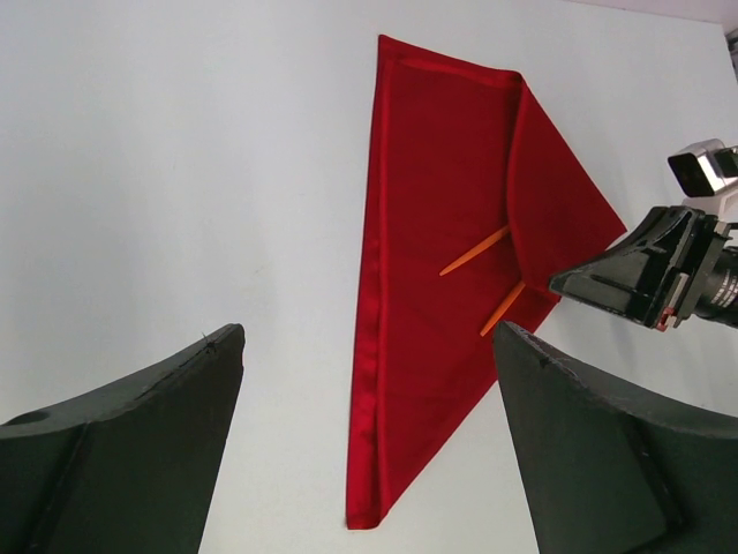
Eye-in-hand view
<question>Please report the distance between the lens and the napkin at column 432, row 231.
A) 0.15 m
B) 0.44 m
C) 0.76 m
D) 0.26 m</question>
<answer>B</answer>
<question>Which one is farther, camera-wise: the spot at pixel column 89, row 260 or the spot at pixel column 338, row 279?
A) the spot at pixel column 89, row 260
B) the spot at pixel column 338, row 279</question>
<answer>B</answer>
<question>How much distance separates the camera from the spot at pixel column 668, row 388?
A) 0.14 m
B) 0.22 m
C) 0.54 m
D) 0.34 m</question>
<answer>C</answer>
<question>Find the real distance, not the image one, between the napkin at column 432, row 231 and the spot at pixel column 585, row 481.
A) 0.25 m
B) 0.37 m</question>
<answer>B</answer>
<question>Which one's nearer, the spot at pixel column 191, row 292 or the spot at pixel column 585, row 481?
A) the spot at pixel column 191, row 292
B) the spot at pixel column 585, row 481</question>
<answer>B</answer>
